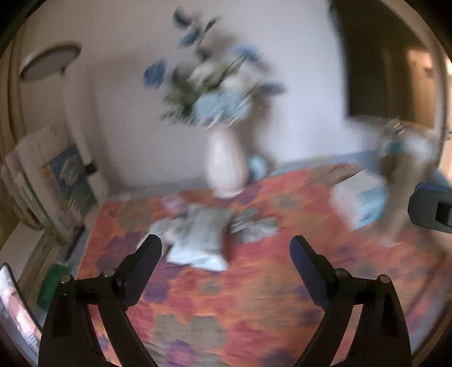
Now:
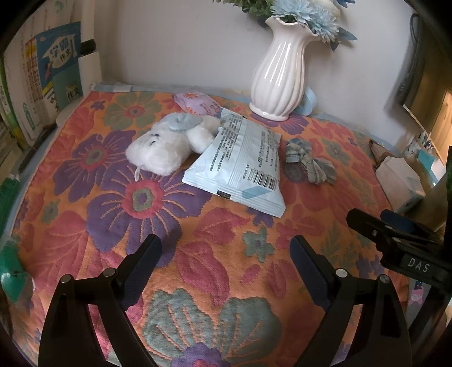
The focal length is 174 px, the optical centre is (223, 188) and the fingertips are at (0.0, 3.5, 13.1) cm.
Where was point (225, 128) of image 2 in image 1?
[187, 224]
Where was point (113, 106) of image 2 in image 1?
[123, 213]
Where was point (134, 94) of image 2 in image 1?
[134, 202]
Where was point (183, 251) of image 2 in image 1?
[169, 296]
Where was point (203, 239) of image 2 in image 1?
[180, 288]
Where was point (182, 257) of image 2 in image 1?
[169, 298]
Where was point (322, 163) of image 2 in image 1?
[263, 223]
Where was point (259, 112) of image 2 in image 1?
[221, 194]
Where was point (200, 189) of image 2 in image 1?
[176, 263]
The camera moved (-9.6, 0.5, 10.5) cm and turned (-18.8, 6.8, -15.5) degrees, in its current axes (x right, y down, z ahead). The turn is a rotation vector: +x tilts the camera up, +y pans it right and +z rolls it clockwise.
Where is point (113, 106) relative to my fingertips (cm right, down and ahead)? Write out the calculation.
Same point in image 1: (123, 213)
Lens distortion: too large to triangulate
Estimated depth ≈ 20.9 cm
Right of the camera ≈ -17.3 cm
Down from the camera ≈ -12.9 cm
Offset = (right, down, depth) − fingertips = (-17.3, -12.9, 20.9) − (0.0, 3.5, 13.1) = (-17.3, -16.4, 7.8) cm
Between the fingers? no
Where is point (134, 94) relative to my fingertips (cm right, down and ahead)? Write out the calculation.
Same point in image 1: (134, 202)
Lens distortion: too large to triangulate
Estimated depth ≈ 23.5 cm
Right of the camera ≈ -15.2 cm
Down from the camera ≈ -15.9 cm
Offset = (right, down, depth) − fingertips = (-15.2, -15.9, 23.5) − (0.0, 3.5, 13.1) = (-15.2, -19.4, 10.4) cm
Between the fingers? no
